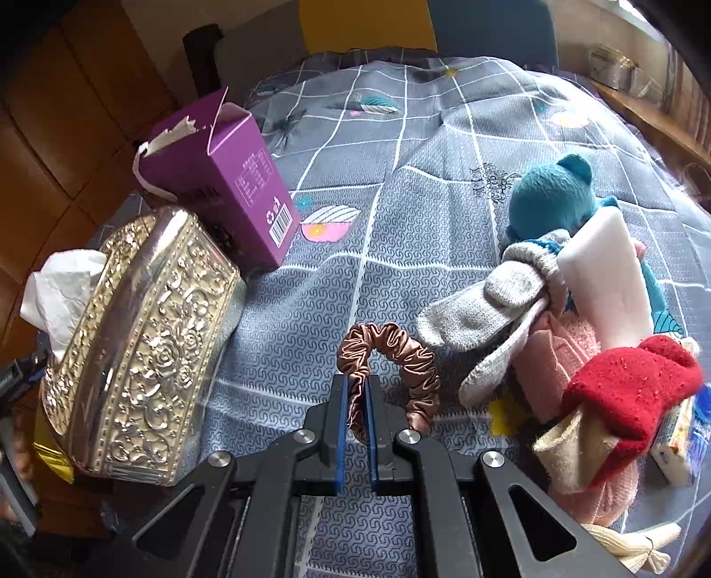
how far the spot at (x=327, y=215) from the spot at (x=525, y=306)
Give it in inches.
7.5 in
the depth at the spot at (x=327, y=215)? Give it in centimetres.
24.6 cm
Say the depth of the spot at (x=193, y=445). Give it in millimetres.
144 mm
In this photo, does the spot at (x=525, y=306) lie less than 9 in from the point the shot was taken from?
yes
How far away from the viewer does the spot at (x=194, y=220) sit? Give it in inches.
5.7 in
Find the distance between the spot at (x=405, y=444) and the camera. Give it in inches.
2.8 in
